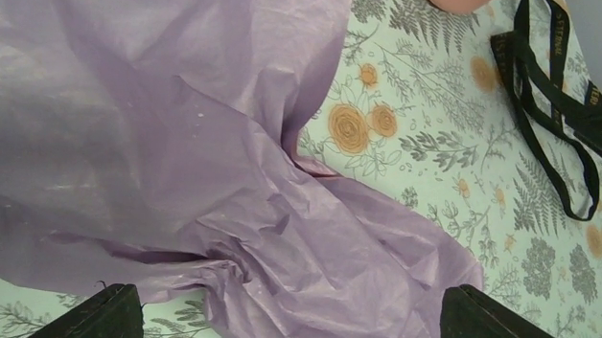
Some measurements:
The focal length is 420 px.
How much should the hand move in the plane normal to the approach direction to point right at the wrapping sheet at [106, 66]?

6.5 cm to the left; 3.9 cm up

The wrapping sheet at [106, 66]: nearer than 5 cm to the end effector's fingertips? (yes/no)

no

